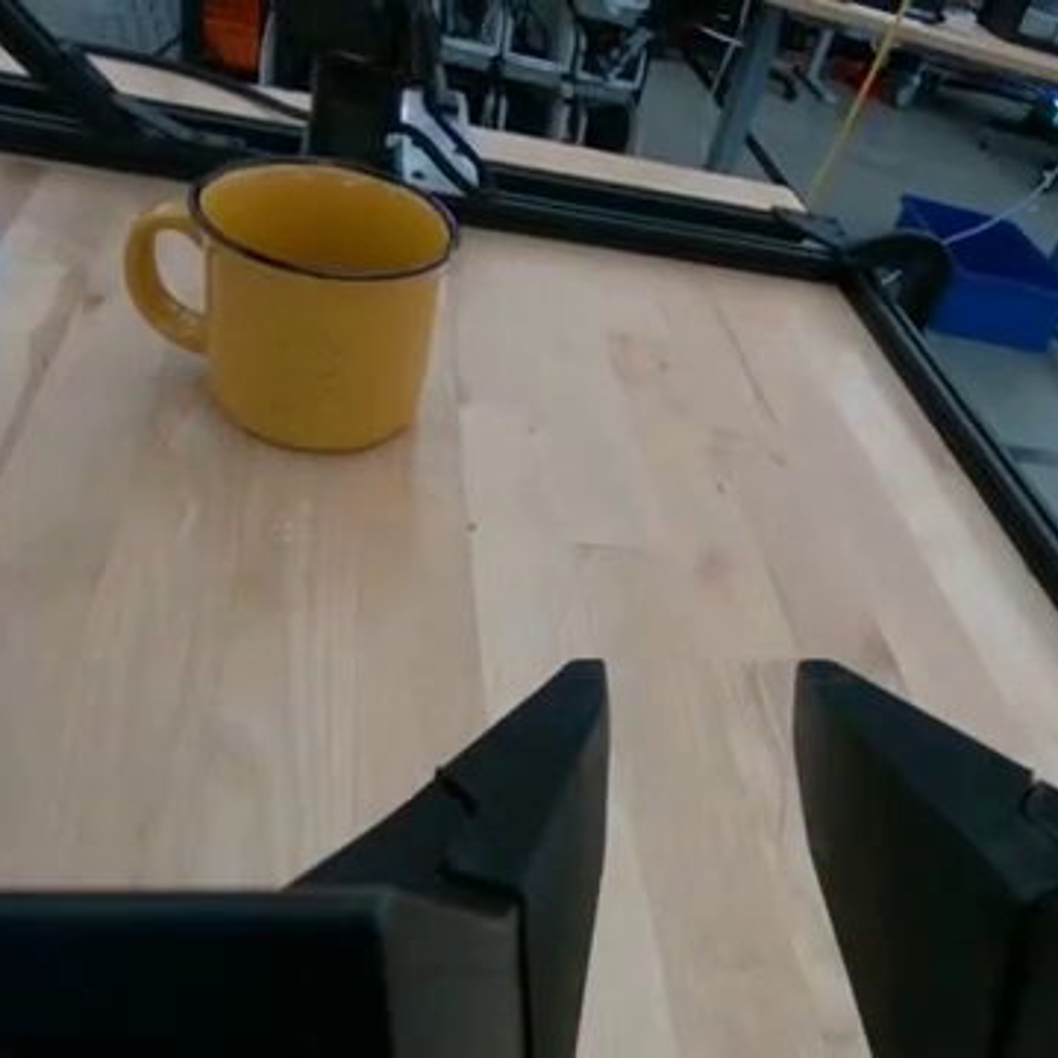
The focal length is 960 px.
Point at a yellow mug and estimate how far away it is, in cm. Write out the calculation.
Pixel: (327, 239)
Opposite edges: (125, 260), (430, 334)
Size in pixels = sqrt((430 - 125)**2 + (334 - 260)**2) = 314 px
Real size ~ 14.3 cm
Distance from the camera = focal length * real size / size in pixels = 960 * 14.3 / 314 = 43.7 cm
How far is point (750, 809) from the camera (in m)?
0.348
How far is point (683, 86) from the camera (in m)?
3.601
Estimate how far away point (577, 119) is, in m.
2.192
